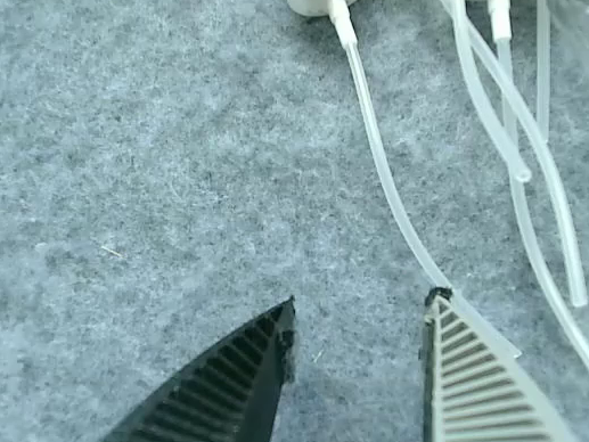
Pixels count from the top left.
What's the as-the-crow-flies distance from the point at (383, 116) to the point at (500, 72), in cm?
Roughly 3 centimeters in a straight line.
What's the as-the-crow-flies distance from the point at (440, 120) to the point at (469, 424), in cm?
Roughly 8 centimeters in a straight line.
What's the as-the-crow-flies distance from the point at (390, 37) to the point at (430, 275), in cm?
Roughly 7 centimeters in a straight line.
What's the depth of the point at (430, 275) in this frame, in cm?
Maybe 13 centimeters.
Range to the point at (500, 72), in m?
That's 0.13 meters.
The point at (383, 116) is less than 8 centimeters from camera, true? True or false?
False.
